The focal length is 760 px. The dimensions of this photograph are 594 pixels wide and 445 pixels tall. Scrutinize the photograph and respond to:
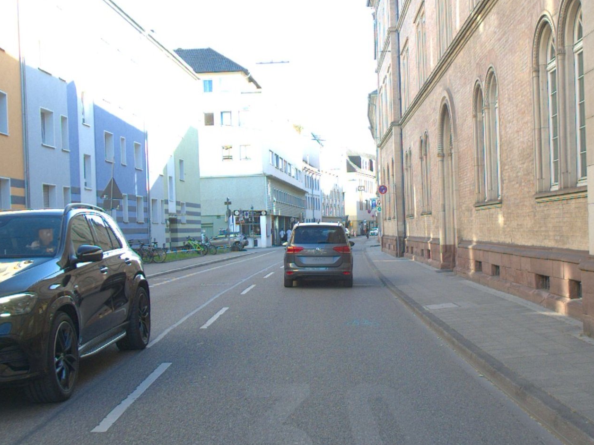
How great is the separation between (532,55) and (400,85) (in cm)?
2239

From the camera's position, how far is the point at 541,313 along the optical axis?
11338 millimetres

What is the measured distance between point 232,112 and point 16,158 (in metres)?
44.0

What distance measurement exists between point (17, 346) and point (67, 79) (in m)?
27.8

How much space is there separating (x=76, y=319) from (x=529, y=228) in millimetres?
8782

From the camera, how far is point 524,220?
13893 millimetres

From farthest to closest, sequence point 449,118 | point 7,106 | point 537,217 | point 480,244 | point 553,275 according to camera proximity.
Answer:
point 7,106 → point 449,118 → point 480,244 → point 537,217 → point 553,275

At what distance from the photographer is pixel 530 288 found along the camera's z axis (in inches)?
516

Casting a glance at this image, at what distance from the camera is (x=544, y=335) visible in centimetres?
932

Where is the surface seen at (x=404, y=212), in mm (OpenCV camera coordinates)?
(4992, -453, 35309)

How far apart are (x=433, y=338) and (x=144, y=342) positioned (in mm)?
3902

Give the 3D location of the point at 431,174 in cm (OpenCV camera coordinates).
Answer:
(466, -158, 2620)

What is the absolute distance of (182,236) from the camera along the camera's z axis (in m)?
50.7

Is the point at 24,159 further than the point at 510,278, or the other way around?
the point at 24,159

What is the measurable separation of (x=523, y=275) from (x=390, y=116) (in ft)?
81.9

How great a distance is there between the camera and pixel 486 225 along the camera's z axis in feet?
56.7

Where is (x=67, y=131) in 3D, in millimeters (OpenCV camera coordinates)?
(-9436, -3589, 32266)

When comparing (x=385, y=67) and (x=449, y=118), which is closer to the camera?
(x=449, y=118)

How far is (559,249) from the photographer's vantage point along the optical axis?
11.8 meters

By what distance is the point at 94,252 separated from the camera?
7.82m

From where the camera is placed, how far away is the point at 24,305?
6650mm

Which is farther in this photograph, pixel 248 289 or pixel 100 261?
pixel 248 289

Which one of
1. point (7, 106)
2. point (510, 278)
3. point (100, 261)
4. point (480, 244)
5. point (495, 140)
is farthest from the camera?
point (7, 106)
